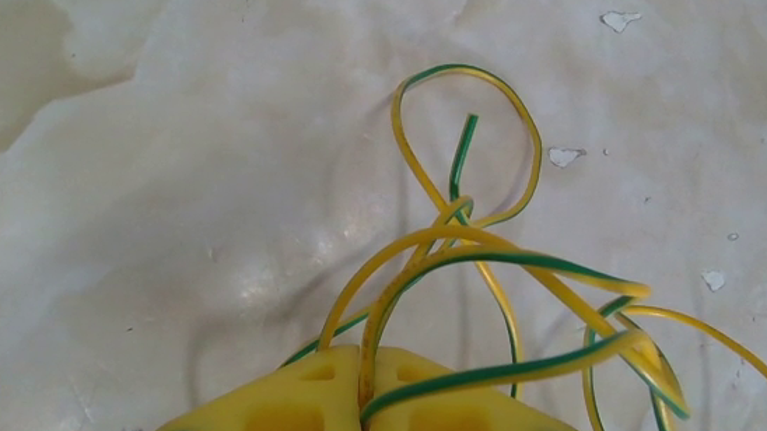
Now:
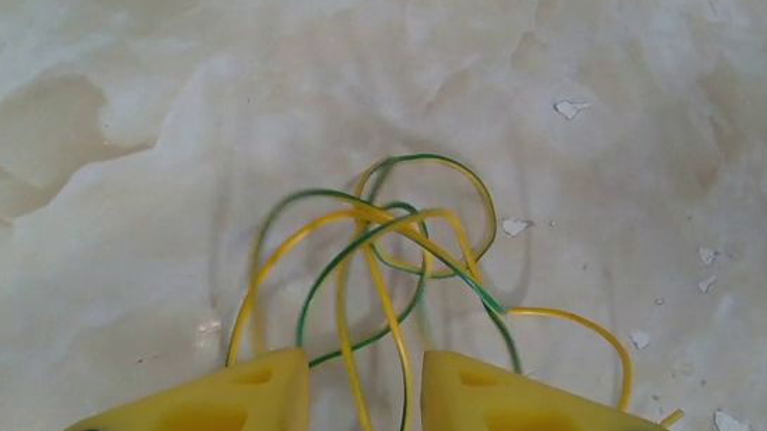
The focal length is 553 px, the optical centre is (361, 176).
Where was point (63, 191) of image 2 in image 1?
[26, 133]
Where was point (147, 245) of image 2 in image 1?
[131, 193]
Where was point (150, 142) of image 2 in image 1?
[127, 72]
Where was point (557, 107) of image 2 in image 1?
[604, 18]
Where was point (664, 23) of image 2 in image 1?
out of view
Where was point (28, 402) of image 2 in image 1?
out of view
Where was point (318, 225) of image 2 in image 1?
[336, 163]
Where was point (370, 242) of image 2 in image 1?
moved
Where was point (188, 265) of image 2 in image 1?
[181, 214]
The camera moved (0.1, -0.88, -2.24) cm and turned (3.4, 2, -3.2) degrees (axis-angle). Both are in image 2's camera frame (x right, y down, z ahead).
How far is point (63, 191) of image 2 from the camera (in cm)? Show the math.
In image 1: (26, 133)
Lens distortion: small
Corrected for the turn = (26, 133) rotated by (-3.4, -2, 3.2) degrees = (3, 146)
Parallax in x = 3 - 63 = -60 px
Pixels from centre = 3 - 361 = -358 px
Depth = (focal length * move right - pixels from centre * move ahead) / parallax = (553 * 0.1 - (-358) * (-2.24)) / (-60) = (55.3 - 801.92) / (-60) = -746.62 / (-60) = 12.4 cm
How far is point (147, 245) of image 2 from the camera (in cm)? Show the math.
In image 1: (131, 193)
Lens distortion: small
Corrected for the turn = (131, 193) rotated by (-3.4, -2, 3.2) degrees = (106, 213)
Parallax in x = 106 - 147 = -41 px
Pixels from centre = 106 - 361 = -255 px
Depth = (focal length * move right - pixels from centre * move ahead) / parallax = (553 * 0.1 - (-255) * (-2.24)) / (-41) = (55.3 - 571.2) / (-41) = -515.9 / (-41) = 12.6 cm
